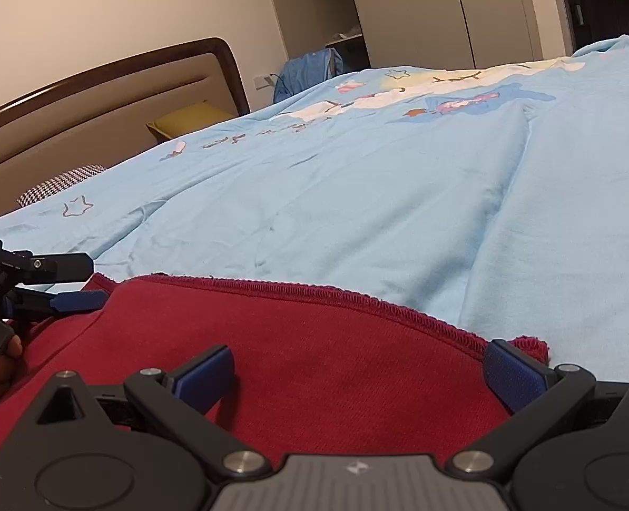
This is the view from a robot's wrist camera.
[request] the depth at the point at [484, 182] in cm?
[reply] Maybe 26.2 cm.
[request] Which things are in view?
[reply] Bed, headboard, blue cover, red cloth, pillows, cabinet, gripper
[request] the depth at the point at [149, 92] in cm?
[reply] 177.2 cm.
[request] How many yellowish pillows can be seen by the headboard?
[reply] There is one yellowish pillow.
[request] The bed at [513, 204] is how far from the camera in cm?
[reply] Roughly 22.2 cm from the viewpoint.
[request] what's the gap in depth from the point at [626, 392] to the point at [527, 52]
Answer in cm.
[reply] Depth difference is 197.7 cm.
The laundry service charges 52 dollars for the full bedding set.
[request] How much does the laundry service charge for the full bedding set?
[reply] It charges 52 dollars.
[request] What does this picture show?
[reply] A gripper's jaws are near a dark red cloth on a bed with a light blue patterned cover, in a room with a padded headboard and cabinets behind.
